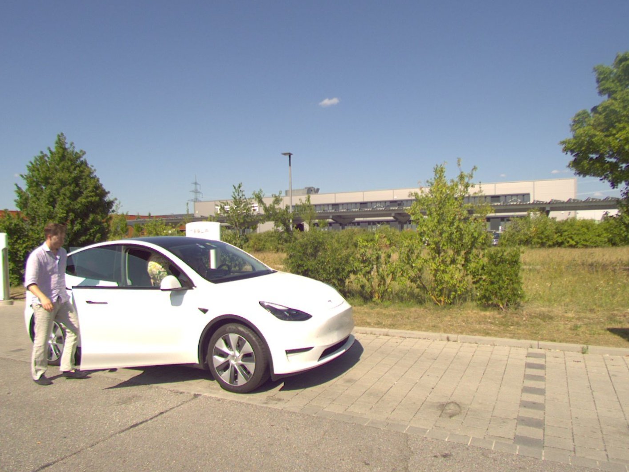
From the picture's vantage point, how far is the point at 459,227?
25.7 feet

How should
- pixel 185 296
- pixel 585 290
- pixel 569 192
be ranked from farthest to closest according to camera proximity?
pixel 569 192, pixel 585 290, pixel 185 296

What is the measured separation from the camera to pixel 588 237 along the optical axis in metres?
24.3

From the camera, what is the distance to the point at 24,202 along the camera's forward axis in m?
17.7

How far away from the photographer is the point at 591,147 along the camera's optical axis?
10.6 m

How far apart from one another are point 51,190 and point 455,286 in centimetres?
1627

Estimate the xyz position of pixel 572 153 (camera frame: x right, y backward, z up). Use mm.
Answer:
(6617, -11688, 2053)

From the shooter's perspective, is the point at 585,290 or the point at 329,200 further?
the point at 329,200

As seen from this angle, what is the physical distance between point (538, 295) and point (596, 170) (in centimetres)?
384

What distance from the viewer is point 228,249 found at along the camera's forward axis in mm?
6221

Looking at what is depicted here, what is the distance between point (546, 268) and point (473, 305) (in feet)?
15.8

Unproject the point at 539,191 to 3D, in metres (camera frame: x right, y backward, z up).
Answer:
(31.51, -63.49, 6.07)

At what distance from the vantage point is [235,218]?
33308 millimetres

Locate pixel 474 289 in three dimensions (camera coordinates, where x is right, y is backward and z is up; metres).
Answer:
(3.07, -8.64, -1.01)

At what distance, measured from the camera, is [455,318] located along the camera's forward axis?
7739 mm

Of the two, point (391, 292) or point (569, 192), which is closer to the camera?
point (391, 292)

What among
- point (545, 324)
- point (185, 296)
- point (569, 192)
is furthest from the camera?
point (569, 192)

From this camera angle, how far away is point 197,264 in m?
6.12

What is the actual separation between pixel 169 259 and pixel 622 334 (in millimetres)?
6355

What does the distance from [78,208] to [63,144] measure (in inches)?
120

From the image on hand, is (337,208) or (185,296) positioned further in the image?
(337,208)

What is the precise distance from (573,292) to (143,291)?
8683 millimetres

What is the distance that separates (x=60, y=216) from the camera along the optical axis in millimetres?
15312
